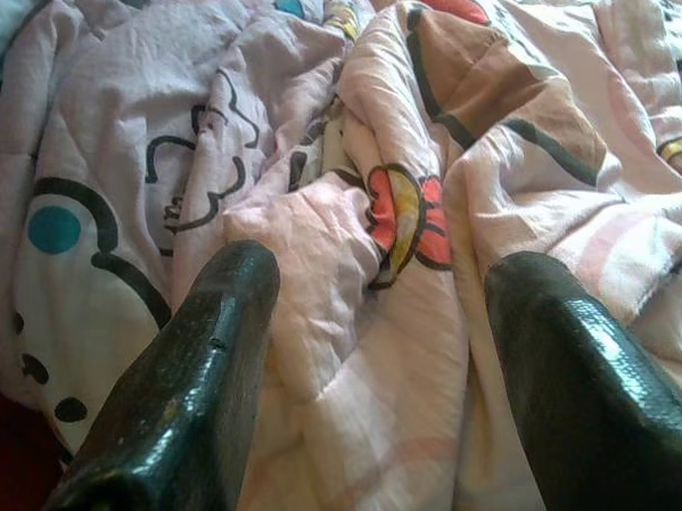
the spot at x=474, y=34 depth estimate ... 12.5 inches
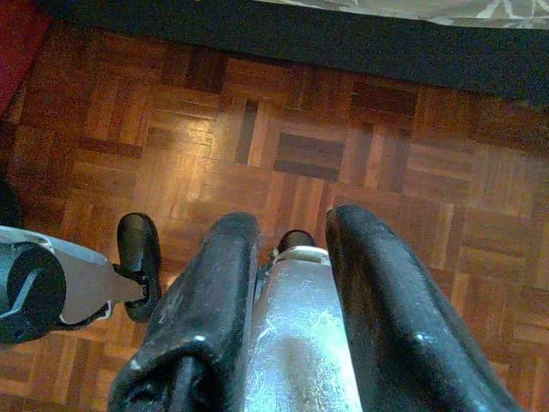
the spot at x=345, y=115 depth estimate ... 27.0 inches
